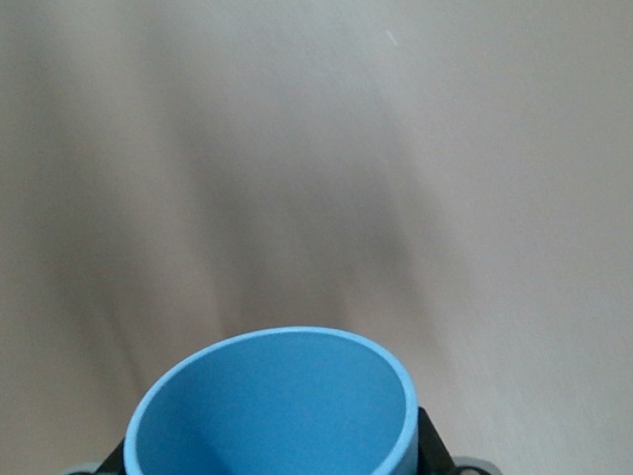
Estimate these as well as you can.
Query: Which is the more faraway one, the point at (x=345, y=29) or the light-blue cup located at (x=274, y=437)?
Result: The point at (x=345, y=29), I'd say.
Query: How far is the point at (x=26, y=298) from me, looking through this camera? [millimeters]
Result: Maybe 301 mm.
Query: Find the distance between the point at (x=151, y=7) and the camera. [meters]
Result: The point at (x=151, y=7) sits about 0.308 m away.
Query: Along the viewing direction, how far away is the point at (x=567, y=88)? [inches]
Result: The camera is 9.7 in from the point at (x=567, y=88).
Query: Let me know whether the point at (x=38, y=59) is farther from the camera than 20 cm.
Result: Yep.
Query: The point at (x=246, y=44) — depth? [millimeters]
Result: 289 mm, roughly.
